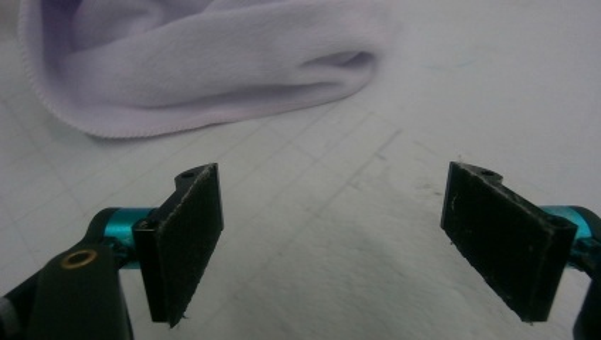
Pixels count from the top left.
[INFO] measured depth of pixel (315, 265): 4.9 in
[INFO] pixel (472, 174)/pixel (451, 70) closer to camera: pixel (472, 174)
[INFO] pixel (211, 177) distance to camera: 3.8 in
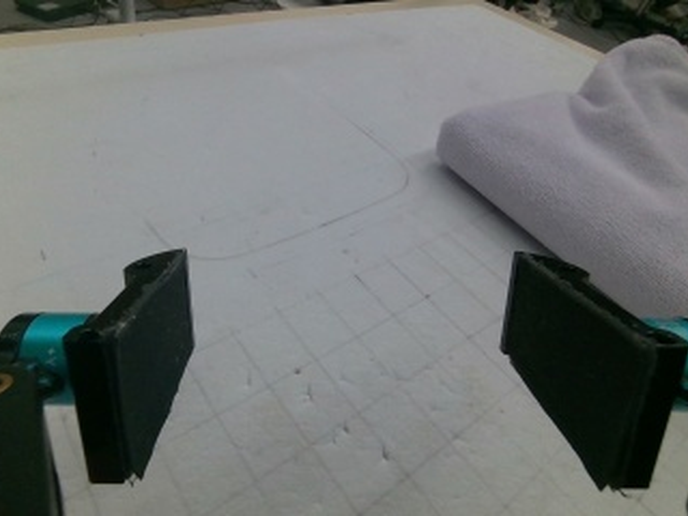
[INFO] measured depth of pixel (192, 190): 8.6 in
[INFO] pixel (282, 123)/pixel (267, 35) closer to camera: pixel (282, 123)
[INFO] pixel (538, 304) distance to camera: 3.7 in
